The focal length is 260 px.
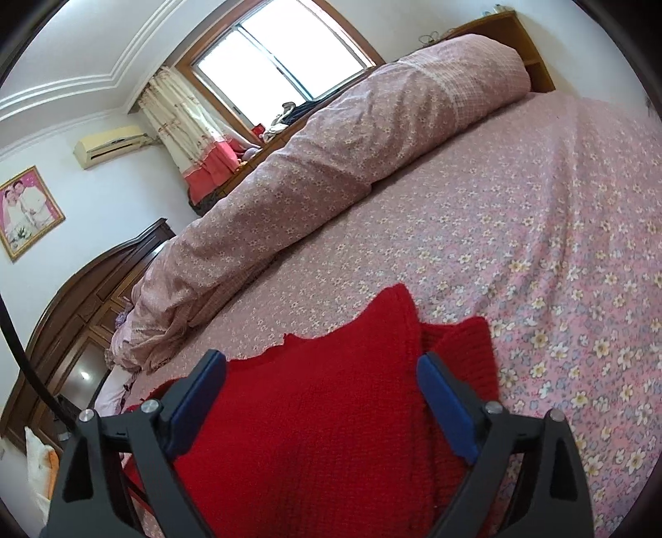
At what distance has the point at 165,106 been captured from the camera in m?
1.845

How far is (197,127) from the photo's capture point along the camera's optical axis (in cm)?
192.9

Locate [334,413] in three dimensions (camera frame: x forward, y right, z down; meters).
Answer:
(0.136, 0.009, 0.077)

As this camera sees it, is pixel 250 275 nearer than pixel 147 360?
Yes

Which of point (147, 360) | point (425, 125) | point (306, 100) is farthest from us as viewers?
point (306, 100)

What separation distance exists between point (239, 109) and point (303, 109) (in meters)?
0.846

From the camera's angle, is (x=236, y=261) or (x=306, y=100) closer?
(x=236, y=261)

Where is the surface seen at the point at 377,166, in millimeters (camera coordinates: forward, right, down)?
(378, 96, -191)

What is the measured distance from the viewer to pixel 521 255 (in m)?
0.142

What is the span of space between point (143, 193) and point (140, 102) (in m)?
1.361

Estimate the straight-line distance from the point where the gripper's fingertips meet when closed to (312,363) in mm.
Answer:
79

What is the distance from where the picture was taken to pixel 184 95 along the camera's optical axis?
179.3cm

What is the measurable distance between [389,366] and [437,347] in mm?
34

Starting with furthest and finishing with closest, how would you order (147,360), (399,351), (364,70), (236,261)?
(364,70)
(147,360)
(236,261)
(399,351)

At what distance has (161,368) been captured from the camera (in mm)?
575

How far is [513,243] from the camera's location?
0.154 metres

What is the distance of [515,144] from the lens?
222mm

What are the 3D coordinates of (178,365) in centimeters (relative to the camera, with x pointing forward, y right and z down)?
(49.3, -32.2, 18.9)

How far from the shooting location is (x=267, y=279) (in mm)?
461

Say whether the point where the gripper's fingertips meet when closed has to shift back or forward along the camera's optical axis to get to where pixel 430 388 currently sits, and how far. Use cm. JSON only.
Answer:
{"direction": "back", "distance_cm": 3.5}

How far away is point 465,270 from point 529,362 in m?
0.098

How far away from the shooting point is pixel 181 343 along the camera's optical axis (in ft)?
1.941

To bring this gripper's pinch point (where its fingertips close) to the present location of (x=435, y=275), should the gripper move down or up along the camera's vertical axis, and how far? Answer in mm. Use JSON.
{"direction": "up", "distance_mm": 43}

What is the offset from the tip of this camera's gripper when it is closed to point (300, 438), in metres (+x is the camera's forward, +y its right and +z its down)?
(0.004, -0.013, 0.058)

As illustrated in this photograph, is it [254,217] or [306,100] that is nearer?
[254,217]

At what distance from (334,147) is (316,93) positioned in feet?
7.699

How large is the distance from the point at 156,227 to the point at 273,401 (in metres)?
2.181
